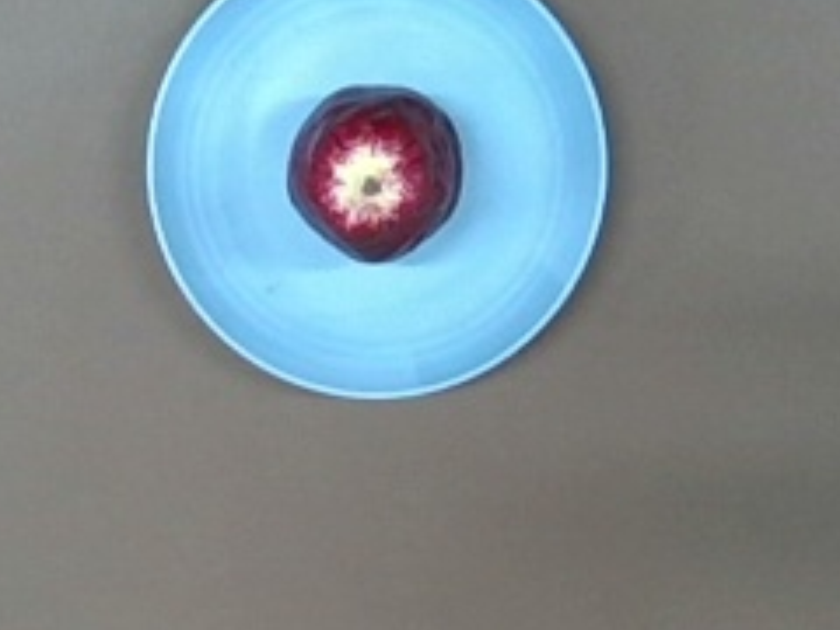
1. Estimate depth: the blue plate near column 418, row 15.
589mm.
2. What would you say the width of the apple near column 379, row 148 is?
67mm.
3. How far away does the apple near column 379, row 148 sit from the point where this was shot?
527mm.
